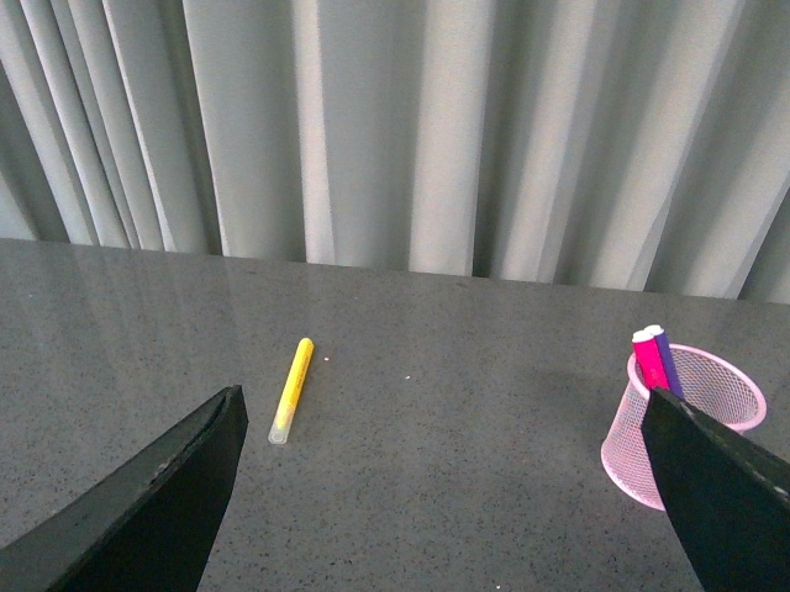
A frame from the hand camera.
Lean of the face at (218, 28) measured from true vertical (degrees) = 6
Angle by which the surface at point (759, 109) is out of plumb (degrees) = 1
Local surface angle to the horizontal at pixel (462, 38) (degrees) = 85
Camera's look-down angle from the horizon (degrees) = 31
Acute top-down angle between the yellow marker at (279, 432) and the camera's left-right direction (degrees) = 87
